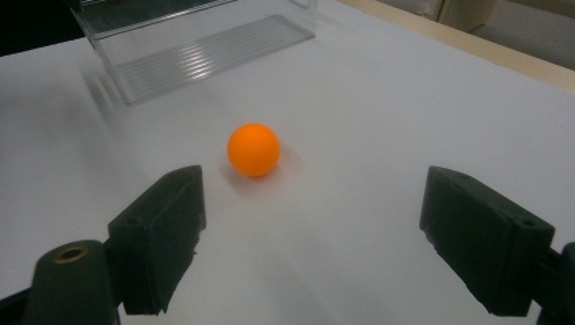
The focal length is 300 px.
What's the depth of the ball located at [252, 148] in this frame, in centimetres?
About 21 centimetres.

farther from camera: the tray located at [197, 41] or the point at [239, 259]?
The tray located at [197, 41].

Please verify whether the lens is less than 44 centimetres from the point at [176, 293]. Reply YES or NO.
YES.

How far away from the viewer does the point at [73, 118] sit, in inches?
About 12 inches.

